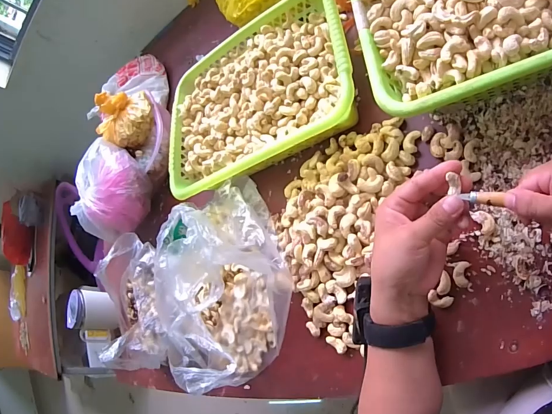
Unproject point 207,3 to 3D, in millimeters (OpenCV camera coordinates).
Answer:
(-204, -505, 819)

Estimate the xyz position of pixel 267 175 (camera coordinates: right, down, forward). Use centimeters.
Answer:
(-1.3, -4.6, 53.3)

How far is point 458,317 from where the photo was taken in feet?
1.060

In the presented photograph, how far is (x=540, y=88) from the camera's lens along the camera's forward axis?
27.9cm

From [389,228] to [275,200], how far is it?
0.821 feet

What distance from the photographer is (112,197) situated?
0.620 meters

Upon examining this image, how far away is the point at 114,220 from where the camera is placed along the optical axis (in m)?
0.647

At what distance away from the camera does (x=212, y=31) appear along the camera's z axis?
2.509 feet

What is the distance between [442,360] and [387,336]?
97mm

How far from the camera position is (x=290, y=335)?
449 mm

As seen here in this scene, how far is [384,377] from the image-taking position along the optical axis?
0.296 metres

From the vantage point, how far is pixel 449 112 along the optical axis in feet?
1.159

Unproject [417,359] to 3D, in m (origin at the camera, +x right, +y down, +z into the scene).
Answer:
(0.119, 0.140, 0.288)

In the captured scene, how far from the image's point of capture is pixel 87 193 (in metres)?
0.663
